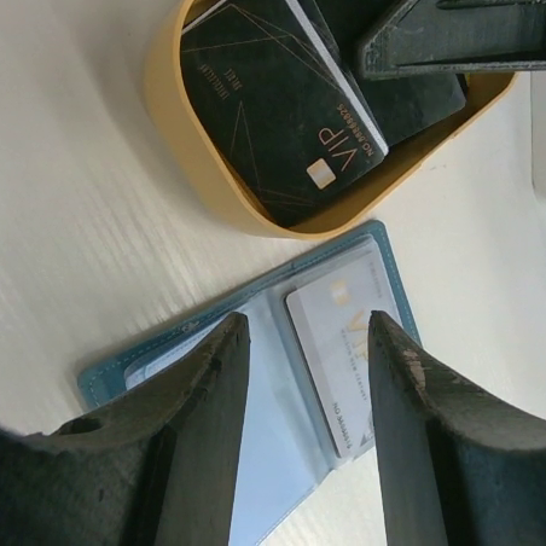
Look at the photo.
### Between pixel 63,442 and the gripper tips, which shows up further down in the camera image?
Pixel 63,442

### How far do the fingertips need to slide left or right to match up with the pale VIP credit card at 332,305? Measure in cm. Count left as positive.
-1.1

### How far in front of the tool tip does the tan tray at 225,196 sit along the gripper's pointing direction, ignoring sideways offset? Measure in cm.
5.4

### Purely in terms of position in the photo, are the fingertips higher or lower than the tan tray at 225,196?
Lower

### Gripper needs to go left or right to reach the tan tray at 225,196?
left

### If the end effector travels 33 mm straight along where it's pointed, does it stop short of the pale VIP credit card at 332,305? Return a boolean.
True

